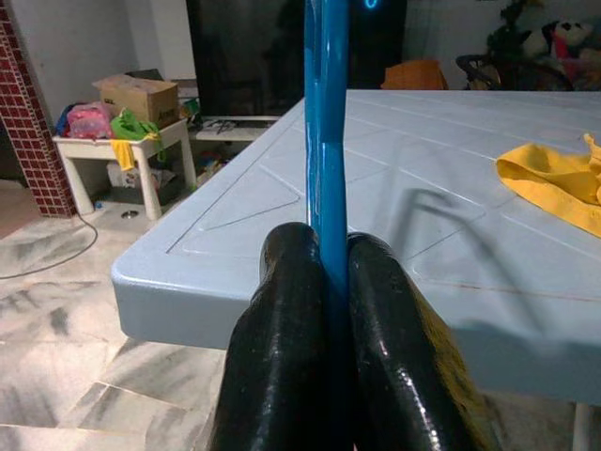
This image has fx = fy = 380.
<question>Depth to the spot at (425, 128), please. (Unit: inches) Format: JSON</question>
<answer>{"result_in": 21}</answer>
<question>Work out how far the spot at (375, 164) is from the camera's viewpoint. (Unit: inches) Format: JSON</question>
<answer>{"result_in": 15}</answer>
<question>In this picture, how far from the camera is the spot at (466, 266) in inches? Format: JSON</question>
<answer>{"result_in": 9}</answer>
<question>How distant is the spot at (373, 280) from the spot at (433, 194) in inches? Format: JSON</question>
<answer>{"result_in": 11}</answer>
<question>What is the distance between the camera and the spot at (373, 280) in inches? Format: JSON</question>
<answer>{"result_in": 3}</answer>
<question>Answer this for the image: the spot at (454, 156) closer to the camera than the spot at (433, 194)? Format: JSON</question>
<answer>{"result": false}</answer>
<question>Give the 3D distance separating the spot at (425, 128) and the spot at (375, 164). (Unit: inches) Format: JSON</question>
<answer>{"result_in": 8}</answer>
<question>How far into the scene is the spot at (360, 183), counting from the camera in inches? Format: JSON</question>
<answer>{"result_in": 13}</answer>
